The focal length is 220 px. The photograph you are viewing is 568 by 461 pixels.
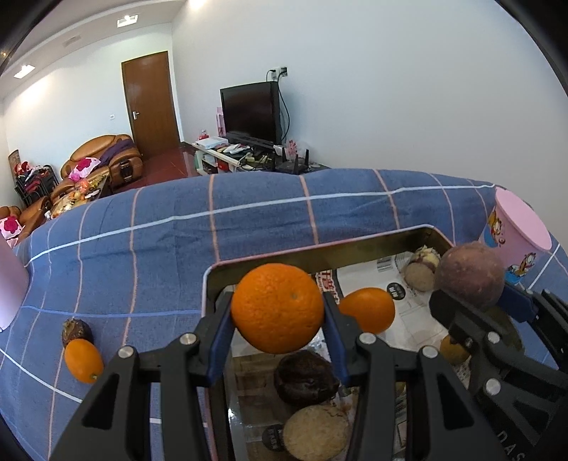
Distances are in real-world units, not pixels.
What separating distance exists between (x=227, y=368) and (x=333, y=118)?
4.185ft

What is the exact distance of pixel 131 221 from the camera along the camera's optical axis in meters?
0.189

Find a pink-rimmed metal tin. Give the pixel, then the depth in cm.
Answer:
(320,248), 15.8 cm

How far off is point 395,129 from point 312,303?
1058 mm

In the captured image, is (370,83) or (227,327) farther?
(370,83)

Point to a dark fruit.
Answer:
[76,329]

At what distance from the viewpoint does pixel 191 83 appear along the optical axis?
91.00 inches

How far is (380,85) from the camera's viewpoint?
2.428 ft

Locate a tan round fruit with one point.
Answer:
(318, 432)

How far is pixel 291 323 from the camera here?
8.8 cm

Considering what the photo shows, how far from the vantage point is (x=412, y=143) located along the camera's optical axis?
30.46 inches

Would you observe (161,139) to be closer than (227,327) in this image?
No

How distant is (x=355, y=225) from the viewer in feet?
0.641

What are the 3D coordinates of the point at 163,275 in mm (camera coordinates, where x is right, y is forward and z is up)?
(-107, 182, -31)

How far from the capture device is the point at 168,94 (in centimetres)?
291.4

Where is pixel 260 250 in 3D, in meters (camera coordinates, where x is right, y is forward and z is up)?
(-0.015, 0.191, -0.007)

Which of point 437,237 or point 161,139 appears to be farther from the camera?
point 161,139

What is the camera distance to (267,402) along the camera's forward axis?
0.110m

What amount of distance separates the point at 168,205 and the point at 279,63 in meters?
1.521

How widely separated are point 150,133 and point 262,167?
3.284 meters
